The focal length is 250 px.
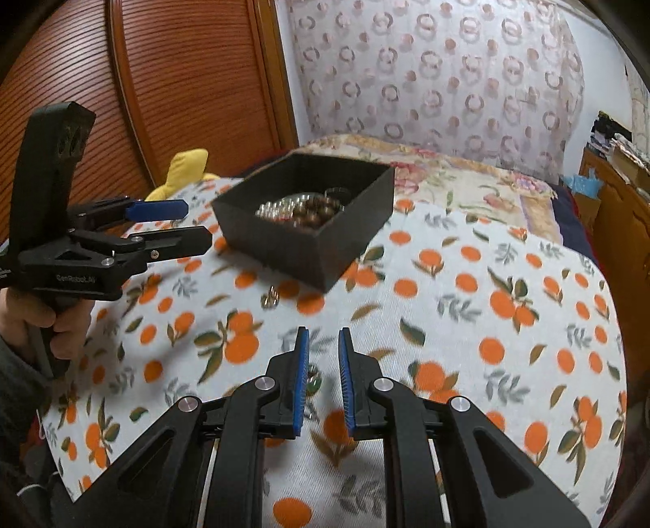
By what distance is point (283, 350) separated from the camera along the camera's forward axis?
0.534 feet

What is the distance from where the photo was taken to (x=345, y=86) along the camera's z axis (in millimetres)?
1612

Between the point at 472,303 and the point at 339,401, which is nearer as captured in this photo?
the point at 339,401

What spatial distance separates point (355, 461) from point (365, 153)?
1264 millimetres

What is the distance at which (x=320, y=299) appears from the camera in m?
0.19

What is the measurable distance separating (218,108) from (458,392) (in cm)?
117.0

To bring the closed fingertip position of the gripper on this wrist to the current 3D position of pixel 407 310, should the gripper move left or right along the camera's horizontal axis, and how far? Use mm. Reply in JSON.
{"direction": "right", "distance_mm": 59}

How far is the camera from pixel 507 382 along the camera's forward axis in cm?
11.9

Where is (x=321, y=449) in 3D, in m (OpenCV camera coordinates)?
(-0.001, 0.097, 0.114)

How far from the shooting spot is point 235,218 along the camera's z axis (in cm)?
20.0

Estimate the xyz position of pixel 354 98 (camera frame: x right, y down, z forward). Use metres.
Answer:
(0.252, -1.429, 1.656)

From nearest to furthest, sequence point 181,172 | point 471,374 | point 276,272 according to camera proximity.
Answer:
1. point 471,374
2. point 276,272
3. point 181,172

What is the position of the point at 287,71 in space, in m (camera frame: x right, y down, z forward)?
(-0.310, -1.748, 1.621)

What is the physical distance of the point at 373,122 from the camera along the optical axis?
68.86 inches

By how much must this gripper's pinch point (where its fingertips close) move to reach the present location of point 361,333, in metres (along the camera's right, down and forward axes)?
(0.025, 0.003, 0.036)

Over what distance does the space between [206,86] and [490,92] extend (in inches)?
69.81

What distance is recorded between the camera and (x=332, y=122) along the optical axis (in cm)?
190.8

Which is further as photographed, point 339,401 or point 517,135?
point 517,135

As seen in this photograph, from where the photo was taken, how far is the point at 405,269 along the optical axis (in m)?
0.20

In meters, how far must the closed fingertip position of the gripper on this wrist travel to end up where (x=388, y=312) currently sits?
0.06

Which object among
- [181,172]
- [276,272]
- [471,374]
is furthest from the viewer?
[181,172]

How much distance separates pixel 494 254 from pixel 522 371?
0.12 meters

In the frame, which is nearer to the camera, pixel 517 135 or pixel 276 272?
pixel 276 272

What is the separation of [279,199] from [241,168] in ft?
3.12

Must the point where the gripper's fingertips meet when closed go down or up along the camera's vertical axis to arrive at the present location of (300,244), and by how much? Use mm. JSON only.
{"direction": "up", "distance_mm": 56}

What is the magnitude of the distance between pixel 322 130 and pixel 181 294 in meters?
2.23

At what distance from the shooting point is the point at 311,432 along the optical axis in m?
0.12
